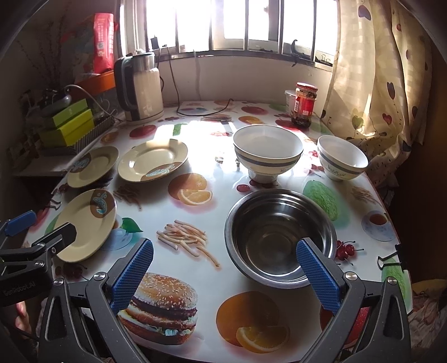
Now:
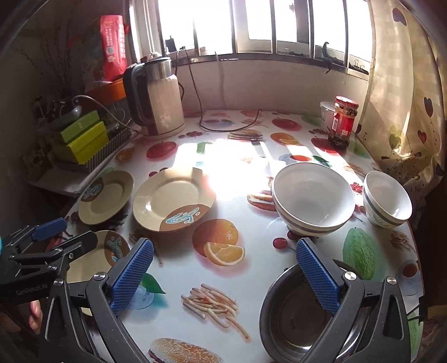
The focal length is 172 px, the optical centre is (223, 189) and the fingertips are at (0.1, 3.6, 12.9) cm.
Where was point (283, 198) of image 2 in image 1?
[241, 145]
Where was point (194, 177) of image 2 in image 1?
[171, 145]
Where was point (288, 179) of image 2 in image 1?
[247, 135]
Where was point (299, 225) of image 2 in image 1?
[255, 161]
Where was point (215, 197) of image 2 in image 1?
[188, 155]
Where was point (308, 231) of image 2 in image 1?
[265, 165]
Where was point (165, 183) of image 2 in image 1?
[146, 152]
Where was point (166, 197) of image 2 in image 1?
[146, 160]
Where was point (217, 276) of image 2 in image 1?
[188, 213]
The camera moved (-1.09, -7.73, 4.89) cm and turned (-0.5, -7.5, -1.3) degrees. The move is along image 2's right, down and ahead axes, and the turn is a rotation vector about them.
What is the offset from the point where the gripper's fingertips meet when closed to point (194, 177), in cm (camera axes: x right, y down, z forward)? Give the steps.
Same point in image 1: (171, 145)
Lens distortion: too large to triangulate
Depth by eye ≈ 31.0 cm
Right of the camera = (x - centre x) * depth / focal length = (194 - 223) * 31.0 / 172 = -5.2 cm
Down from the camera = (y - centre y) * depth / focal length = (177 - 189) * 31.0 / 172 = -2.2 cm
Offset = (right, down, depth) - fingertips = (-5.2, -2.2, 31.0) - (0.1, 3.6, 12.9) = (-5.3, -5.8, 18.1) cm
Between the fingers? no
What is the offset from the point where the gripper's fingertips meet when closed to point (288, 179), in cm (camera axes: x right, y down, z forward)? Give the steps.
Same point in image 1: (247, 135)
Lens distortion: small
With the camera's turn undone = (247, 135) rotated by (0.5, 7.5, 1.3) degrees = (272, 133)
Parallax in y = 133 - 179 = -46 px
Pixels from centre = 133 - 189 = -56 px
Depth = (focal length * move down - pixels from centre * move ahead) / parallax = (172 * (-7.73) - (-56) * 4.89) / (-46) = (-1329.56 - (-273.84)) / (-46) = -1055.72 / (-46) = 23.0 cm
Right of the camera ≈ 9.2 cm
Down from the camera ≈ -1.4 cm
Offset = (right, down, depth) - fingertips = (9.2, -1.4, 23.0) - (0.1, 3.6, 12.9) = (9.1, -5.0, 10.1) cm
Between the fingers? no
